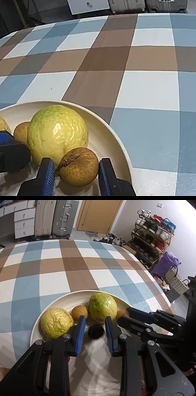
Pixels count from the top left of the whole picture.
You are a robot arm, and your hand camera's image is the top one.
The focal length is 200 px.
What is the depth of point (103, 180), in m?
0.101
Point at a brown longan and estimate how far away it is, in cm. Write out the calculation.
Location: (79, 167)
Opposite edges: (67, 185), (90, 149)
Span in pixels = sqrt((90 - 67)^2 + (185 - 149)^2) = 43 px
Real span ≈ 2.7 cm
Depth = focal length * real span / span in pixels = 200 * 2.7 / 43 = 12.6 cm
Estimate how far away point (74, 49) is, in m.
0.327
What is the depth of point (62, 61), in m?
0.305
